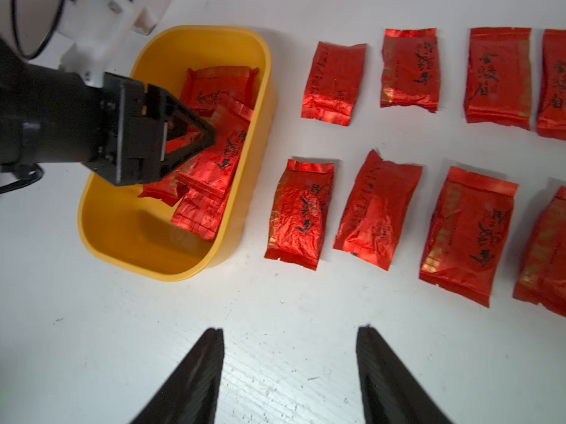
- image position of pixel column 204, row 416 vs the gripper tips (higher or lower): lower
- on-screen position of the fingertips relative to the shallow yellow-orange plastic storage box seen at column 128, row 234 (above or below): below
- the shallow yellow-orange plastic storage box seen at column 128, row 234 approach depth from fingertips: 17.7cm
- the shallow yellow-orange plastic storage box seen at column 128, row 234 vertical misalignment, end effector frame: down 8.1cm
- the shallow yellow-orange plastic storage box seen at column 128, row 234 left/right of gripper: left
